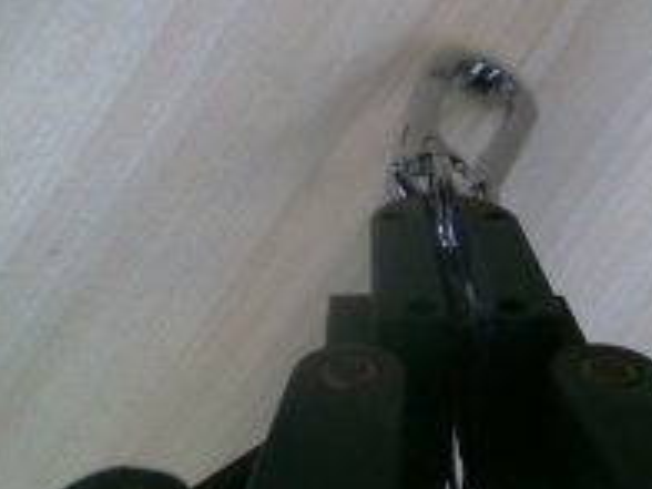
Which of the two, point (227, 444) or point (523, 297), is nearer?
point (523, 297)

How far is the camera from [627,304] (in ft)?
0.52

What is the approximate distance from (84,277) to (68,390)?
0.079 ft

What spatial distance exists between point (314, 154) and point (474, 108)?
34mm

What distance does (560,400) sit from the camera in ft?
0.23

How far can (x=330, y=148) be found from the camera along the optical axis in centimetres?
14.4

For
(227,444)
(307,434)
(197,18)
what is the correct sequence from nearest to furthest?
1. (307,434)
2. (197,18)
3. (227,444)

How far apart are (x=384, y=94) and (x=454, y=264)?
58mm

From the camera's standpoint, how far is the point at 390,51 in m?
0.14

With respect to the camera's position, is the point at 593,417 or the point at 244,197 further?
the point at 244,197

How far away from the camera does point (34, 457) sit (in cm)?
15.3

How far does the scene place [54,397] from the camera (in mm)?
151

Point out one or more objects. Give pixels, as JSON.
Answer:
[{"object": "key ring", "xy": [440, 217]}]

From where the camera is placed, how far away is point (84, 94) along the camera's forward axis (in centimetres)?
13.7

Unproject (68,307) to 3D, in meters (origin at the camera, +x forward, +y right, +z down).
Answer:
(0.146, -0.051, 0.012)

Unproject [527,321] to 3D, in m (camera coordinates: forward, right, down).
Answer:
(0.079, 0.022, 0.008)

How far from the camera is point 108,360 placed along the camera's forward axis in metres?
0.15
